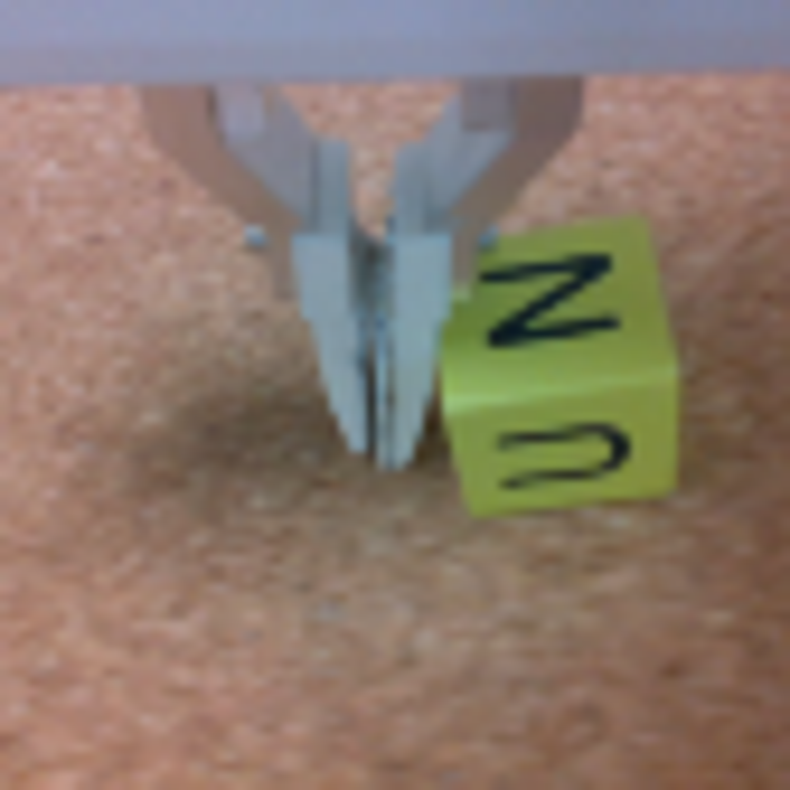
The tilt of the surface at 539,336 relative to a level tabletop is 5 degrees.
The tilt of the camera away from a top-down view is 37 degrees.
